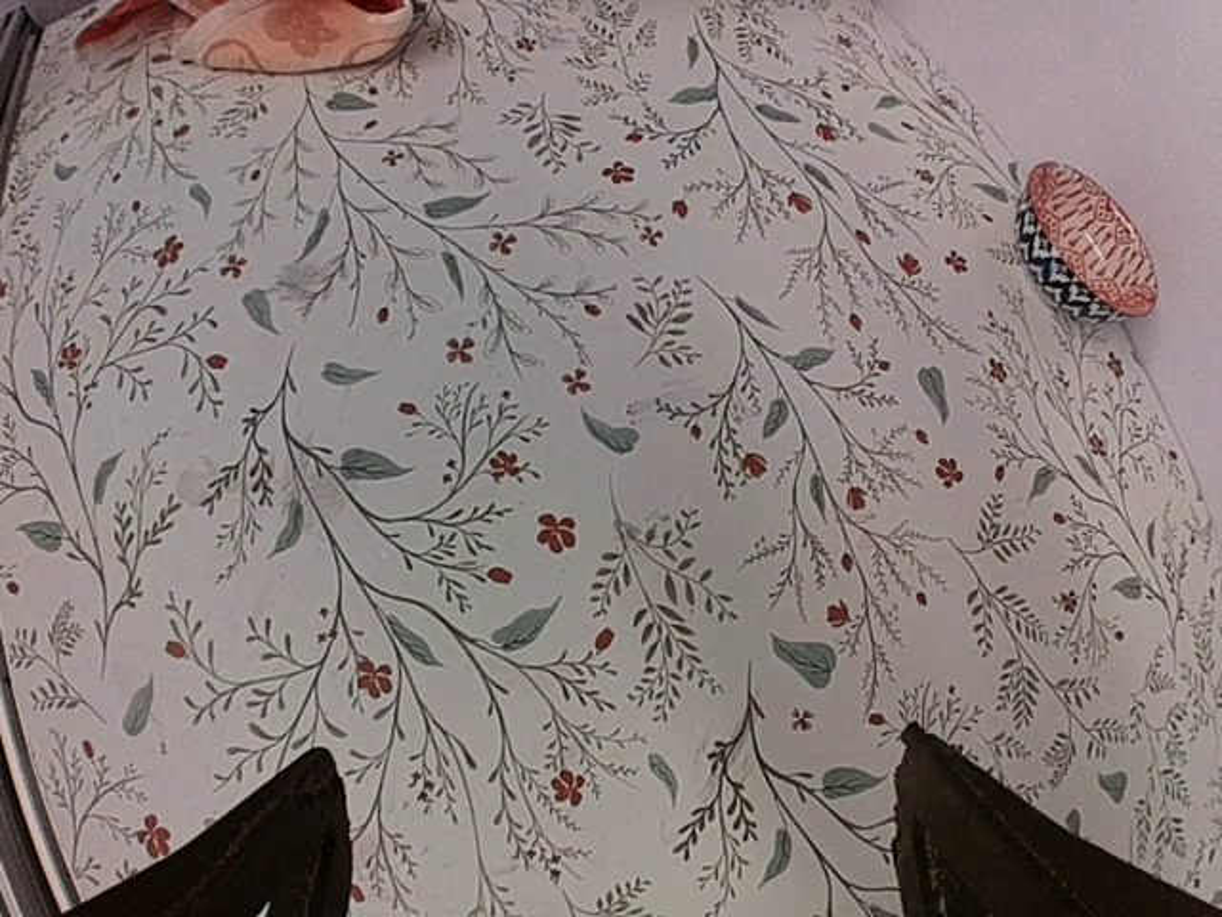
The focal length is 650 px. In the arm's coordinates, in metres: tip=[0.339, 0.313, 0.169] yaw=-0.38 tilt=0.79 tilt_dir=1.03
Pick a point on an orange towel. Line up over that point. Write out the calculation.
Orange towel: at (273, 37)
Spot straight below the gripper: (560, 718)
Gap right in the image ~ -0.188 m
Gap up in the image ~ 0.369 m
Image right, in the arm's axes = (cos(yaw), sin(yaw)) = (cos(-0.38), sin(-0.38)) = (0.929, -0.371)
Image up, in the arm's axes = (-sin(yaw), cos(yaw)) = (0.371, 0.929)
Move = gap right * image right + gap up * image up = -0.188 * (0.929, -0.371) + 0.369 * (0.371, 0.929) = (-0.038, 0.413) m
New position = tip + move = (0.339, 0.313) + (-0.038, 0.413) = (0.301, 0.726) m
Length of the move = sqrt((-0.038)**2 + 0.413**2) = 0.415 m
Lined up to begin with (within 0.02 m)? 0.415 >= 0.02, so no
